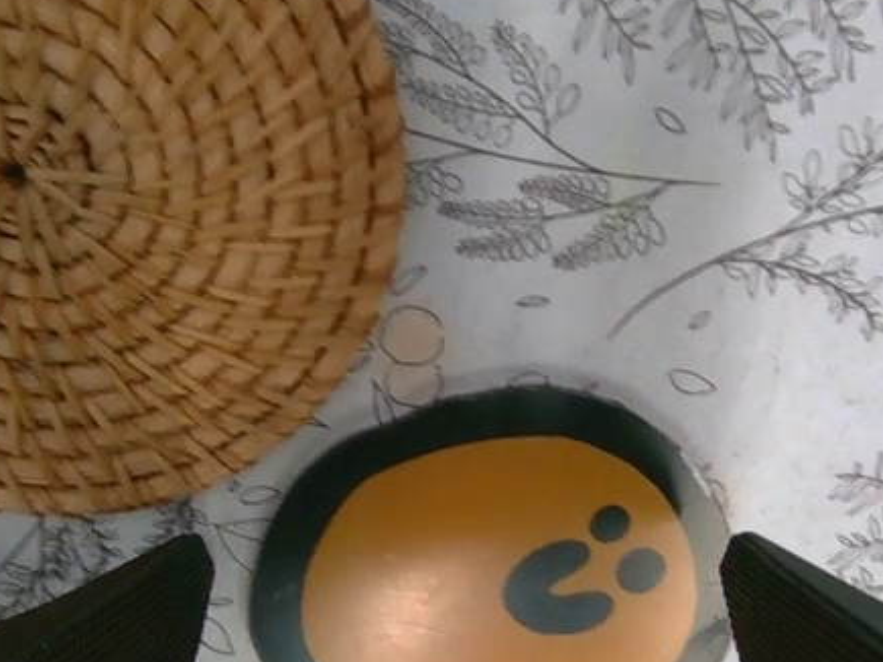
Along the gripper's pointing direction, the woven round coaster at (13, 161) lies ahead of the fingertips by 0.03 metres.
The left/right displacement of the woven round coaster relative to the tool tip is 0.06 metres to the left.
